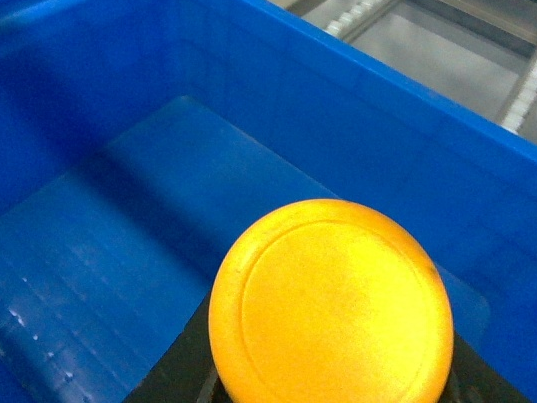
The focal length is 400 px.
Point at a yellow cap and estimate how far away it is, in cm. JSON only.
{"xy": [329, 310], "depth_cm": 6.5}
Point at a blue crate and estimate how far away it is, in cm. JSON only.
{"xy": [132, 117], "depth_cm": 43.0}
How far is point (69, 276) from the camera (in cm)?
34.2
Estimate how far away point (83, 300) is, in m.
0.332
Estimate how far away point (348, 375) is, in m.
0.061
